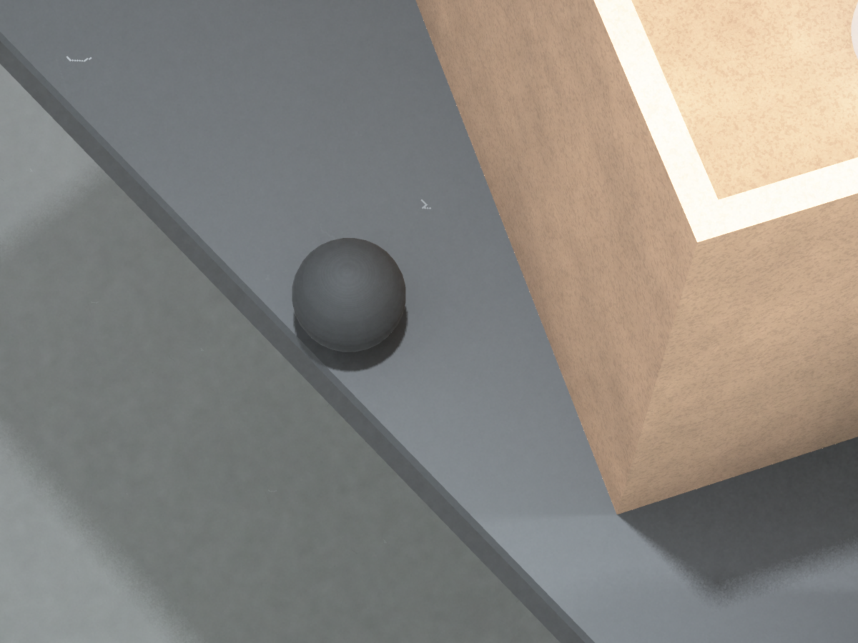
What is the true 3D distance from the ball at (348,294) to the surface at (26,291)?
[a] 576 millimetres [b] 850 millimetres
[b] 850 millimetres
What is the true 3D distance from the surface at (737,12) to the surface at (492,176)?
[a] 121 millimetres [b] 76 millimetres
[a] 121 millimetres
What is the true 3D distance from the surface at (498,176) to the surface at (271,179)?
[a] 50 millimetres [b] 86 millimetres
[b] 86 millimetres
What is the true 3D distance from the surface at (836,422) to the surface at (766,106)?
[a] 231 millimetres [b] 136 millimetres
[b] 136 millimetres
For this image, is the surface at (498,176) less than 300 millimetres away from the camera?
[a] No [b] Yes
[a] No
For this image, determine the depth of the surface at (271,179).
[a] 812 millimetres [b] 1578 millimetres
[a] 812 millimetres
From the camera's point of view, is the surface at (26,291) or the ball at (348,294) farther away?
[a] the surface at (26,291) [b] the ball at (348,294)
[a] the surface at (26,291)
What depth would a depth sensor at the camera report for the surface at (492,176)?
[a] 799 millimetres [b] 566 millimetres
[a] 799 millimetres
